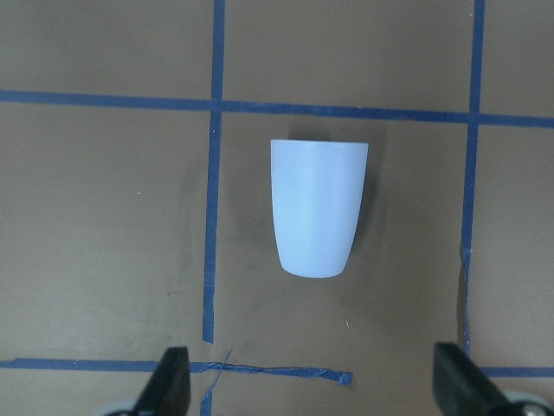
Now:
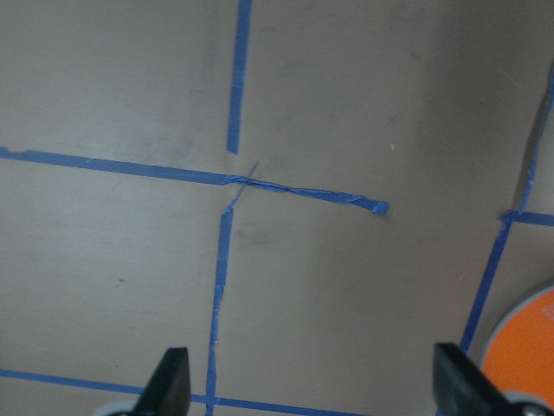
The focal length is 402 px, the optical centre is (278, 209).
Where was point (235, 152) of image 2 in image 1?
[211, 341]
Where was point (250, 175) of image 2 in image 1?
[225, 361]
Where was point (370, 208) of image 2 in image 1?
[337, 379]
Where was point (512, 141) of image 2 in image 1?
[445, 308]
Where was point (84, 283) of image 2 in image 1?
out of view
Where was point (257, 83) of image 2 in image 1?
[226, 282]
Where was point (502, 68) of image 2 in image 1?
[424, 252]
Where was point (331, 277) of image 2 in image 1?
out of view
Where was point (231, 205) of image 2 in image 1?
[210, 390]
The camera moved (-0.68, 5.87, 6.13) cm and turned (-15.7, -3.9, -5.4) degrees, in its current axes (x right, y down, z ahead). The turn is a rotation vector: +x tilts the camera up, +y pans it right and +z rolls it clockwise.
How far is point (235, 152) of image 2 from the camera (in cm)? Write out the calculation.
Same point in image 1: (211, 341)
Lens distortion: small
Corrected for the turn = (211, 341) rotated by (15.7, 3.9, 5.4) degrees = (235, 221)
Parallax in y = 221 − 152 = 69 px
Pixels from centre = 221 − 209 = 12 px
Depth = (focal length × move down − pixels from centre × move ahead) ÷ parallax = (402 × 5.87 − 12 × 6.13) ÷ 69 = (2359.74 − 73.56) ÷ 69 = 2286.18 ÷ 69 = 33.1 cm
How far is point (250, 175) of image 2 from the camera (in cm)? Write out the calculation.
Same point in image 1: (225, 361)
Lens distortion: small
Corrected for the turn = (225, 361) rotated by (15.7, 3.9, 5.4) degrees = (247, 240)
Parallax in y = 240 − 175 = 65 px
Pixels from centre = 240 − 209 = 31 px
Depth = (focal length × move down − pixels from centre × move ahead) ÷ parallax = (402 × 5.87 − 31 × 6.13) ÷ 65 = (2359.74 − 190.03) ÷ 65 = 2169.71 ÷ 65 = 33.4 cm
